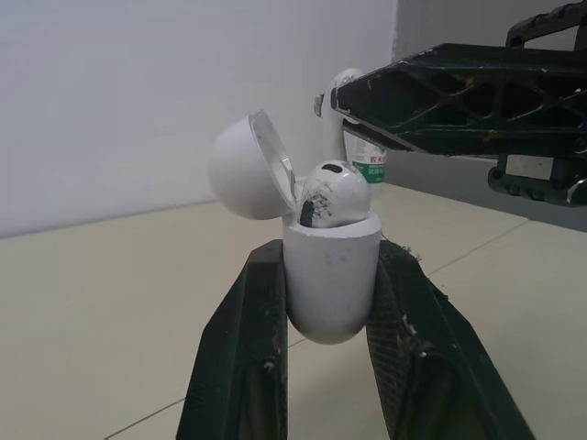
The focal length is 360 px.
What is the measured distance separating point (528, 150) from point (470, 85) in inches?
0.98

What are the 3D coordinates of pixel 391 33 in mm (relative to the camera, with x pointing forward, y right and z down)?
(814, 220, -424)

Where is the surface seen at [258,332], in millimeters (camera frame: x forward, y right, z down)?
(61, -6, 19)

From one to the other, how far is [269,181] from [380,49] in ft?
2.795

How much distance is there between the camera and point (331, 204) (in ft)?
0.235

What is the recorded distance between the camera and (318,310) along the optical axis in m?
0.075

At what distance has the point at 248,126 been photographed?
0.071 metres

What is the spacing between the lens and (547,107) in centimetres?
8.7

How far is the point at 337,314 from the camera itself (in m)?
0.075

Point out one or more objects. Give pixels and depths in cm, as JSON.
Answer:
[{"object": "open-lidded earbud case", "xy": [329, 279], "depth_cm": 7.3}]

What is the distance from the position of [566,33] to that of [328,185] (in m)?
0.092

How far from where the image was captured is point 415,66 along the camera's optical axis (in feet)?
0.268

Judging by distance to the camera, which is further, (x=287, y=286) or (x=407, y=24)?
(x=407, y=24)

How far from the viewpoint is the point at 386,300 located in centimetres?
7.0

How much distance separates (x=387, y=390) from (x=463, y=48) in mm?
79

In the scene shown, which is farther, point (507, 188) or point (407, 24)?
point (407, 24)

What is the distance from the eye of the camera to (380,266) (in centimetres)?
7.6

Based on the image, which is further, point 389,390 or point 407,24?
point 407,24
